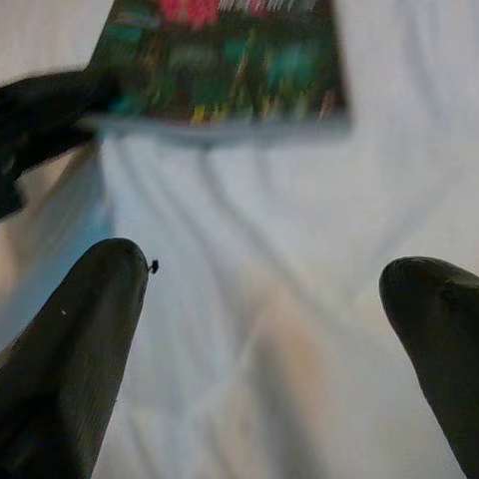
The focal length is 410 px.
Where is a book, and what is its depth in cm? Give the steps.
Pixel: (228, 64)
Opposite edges: (95, 65), (340, 65)
Span in the image = 340 - 95 = 245 px
Actual span ~ 13.2 cm
Distance = focal length * actual span / span in the image = 410 * 13.2 / 245 = 22.1 cm
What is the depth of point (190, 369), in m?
0.17
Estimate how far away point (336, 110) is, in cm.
19.5
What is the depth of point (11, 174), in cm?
17.1
